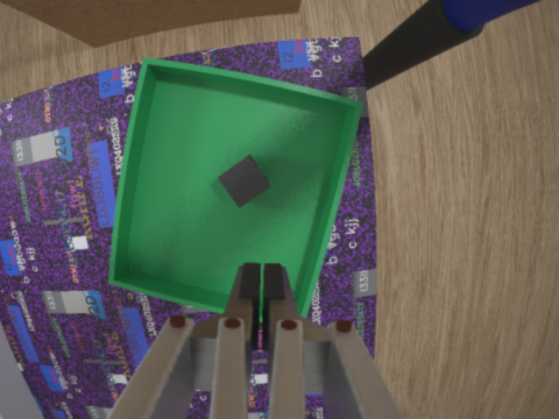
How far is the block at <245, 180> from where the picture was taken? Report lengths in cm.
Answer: 41.0 cm.
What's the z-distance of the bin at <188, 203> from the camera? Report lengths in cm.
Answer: The camera is 46.0 cm from the bin at <188, 203>.
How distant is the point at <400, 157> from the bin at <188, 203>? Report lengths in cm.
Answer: It comes to 88.5 cm.
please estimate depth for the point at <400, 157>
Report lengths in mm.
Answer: 1132 mm or so.
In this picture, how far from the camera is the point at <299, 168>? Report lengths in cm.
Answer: Maybe 45.7 cm.
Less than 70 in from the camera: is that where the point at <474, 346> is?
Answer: yes
